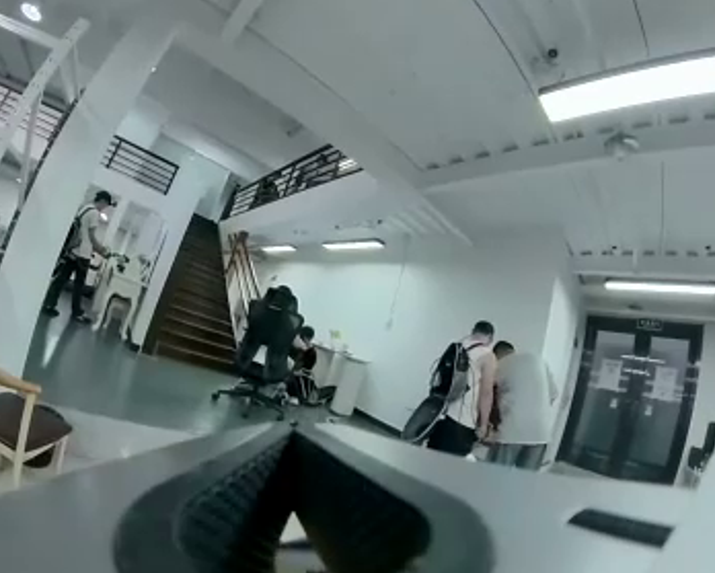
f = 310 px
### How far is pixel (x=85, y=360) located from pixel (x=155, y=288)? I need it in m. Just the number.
1.243

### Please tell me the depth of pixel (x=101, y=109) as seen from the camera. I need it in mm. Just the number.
1088

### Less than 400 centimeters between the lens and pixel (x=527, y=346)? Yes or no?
yes

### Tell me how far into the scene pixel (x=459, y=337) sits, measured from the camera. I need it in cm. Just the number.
325.3

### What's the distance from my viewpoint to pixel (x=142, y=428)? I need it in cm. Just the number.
139.9

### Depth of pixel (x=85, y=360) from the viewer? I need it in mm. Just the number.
1798

